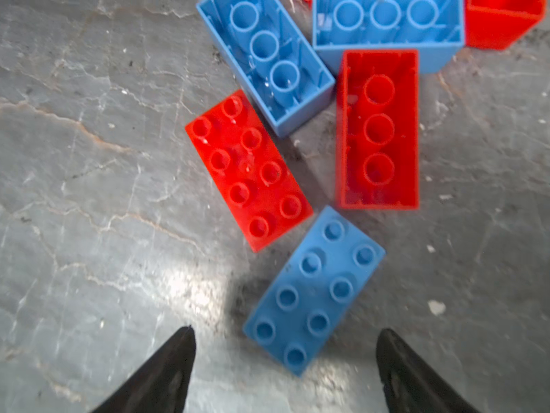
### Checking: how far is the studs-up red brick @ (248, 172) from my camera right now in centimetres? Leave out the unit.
10.3

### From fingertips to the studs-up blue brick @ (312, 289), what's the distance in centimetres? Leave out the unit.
2.1

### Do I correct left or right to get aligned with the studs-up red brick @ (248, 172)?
left

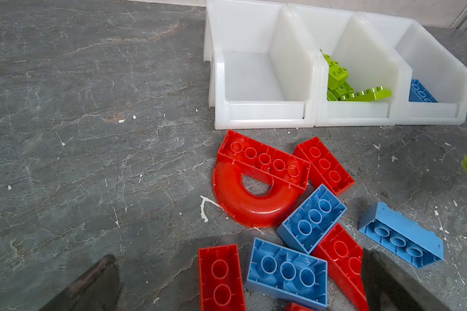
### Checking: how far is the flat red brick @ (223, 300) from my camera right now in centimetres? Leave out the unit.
18.4

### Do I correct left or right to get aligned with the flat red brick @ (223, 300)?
left

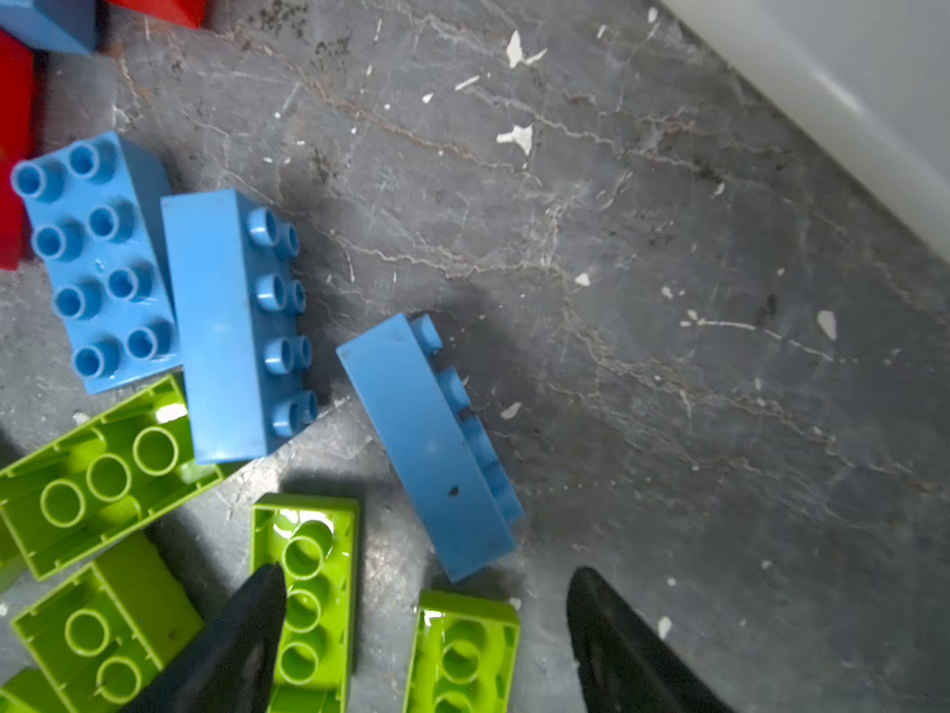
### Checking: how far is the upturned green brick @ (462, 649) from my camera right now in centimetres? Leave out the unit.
12.8

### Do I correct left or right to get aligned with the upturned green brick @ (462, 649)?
right

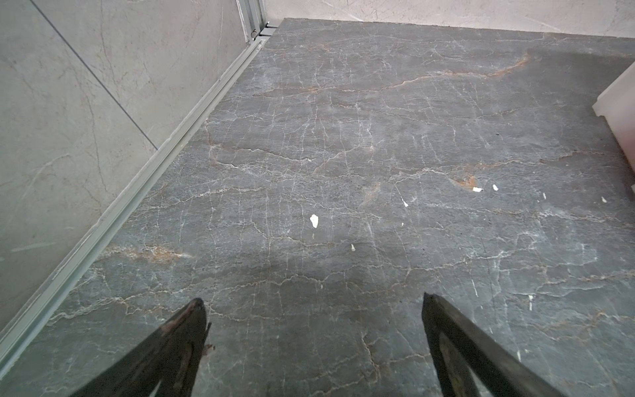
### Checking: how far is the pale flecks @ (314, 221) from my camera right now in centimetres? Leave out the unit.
17.0

